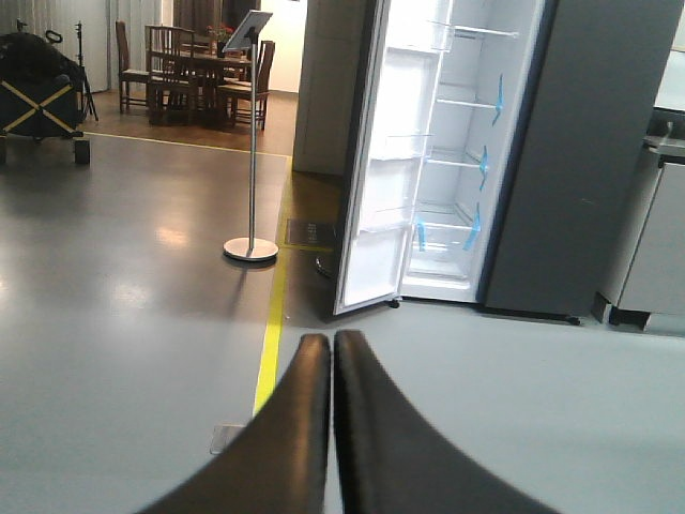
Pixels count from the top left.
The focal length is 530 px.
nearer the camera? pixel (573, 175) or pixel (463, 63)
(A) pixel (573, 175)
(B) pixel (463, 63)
(A)
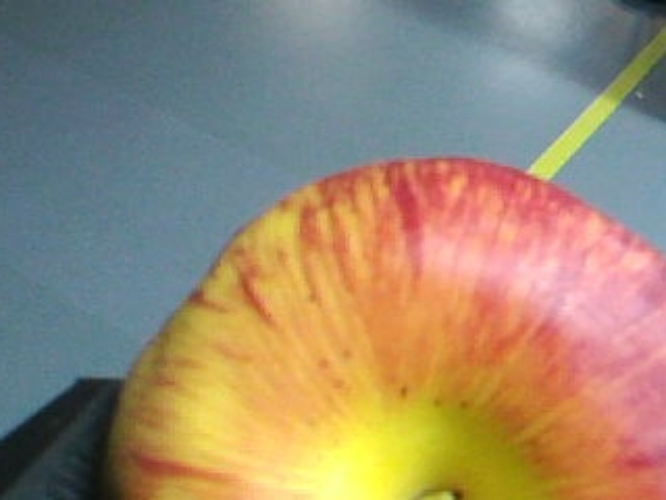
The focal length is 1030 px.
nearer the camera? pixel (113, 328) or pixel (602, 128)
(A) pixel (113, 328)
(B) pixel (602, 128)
(A)
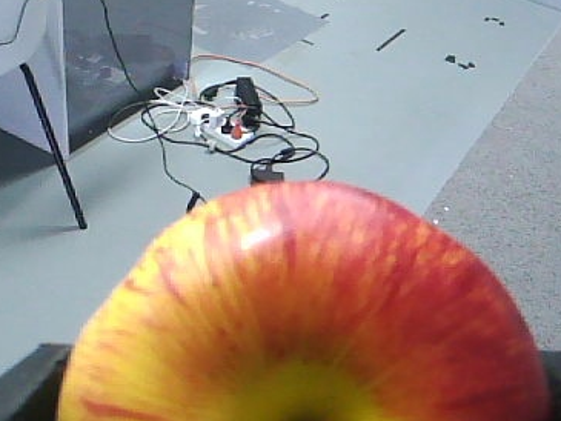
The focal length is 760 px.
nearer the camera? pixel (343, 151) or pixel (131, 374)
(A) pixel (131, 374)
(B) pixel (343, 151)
(A)
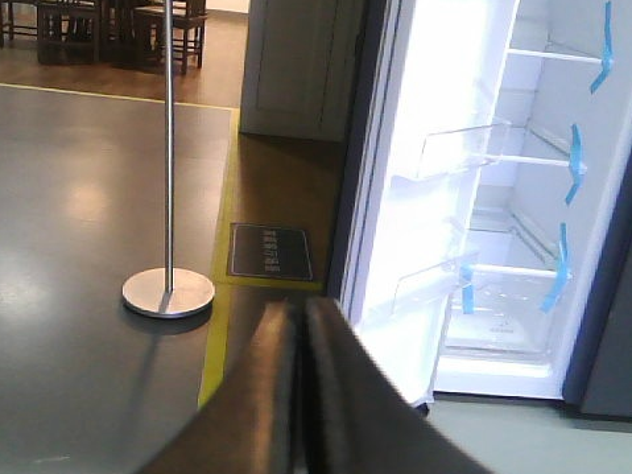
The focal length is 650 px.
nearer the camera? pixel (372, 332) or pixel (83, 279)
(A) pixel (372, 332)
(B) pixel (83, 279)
(A)
